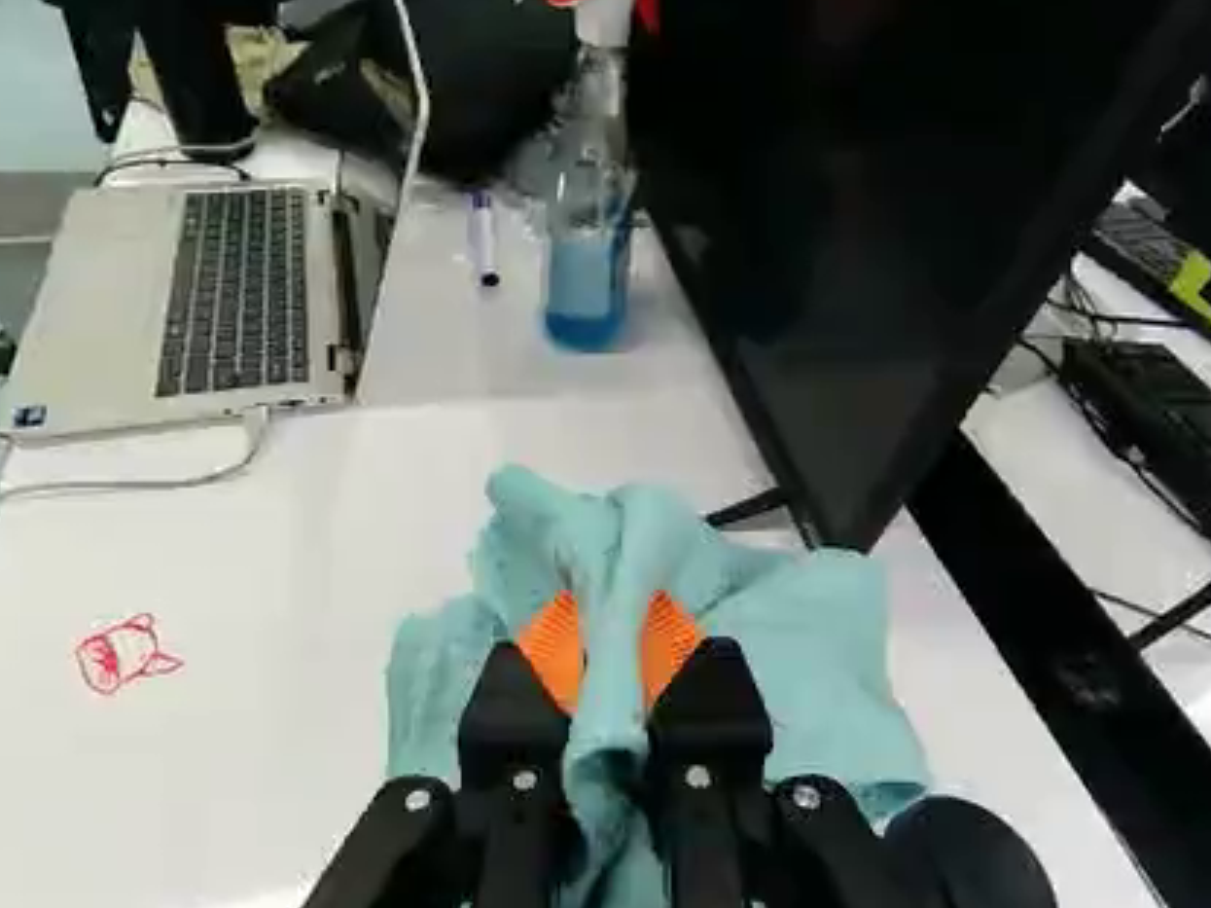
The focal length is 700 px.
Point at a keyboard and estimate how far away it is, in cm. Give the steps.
Position in the image: (237, 281)
Opposite edges: (170, 291), (304, 291)
Size in pixels = 304 - 170 = 134 px
True size ≈ 10.4 cm
Depth = focal length * true size / size in pixels = 700 * 10.4 / 134 = 54.3 cm
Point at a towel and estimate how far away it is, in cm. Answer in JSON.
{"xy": [806, 617], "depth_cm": 18.8}
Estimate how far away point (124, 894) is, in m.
0.311
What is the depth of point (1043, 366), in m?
0.611
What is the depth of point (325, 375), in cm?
51.7
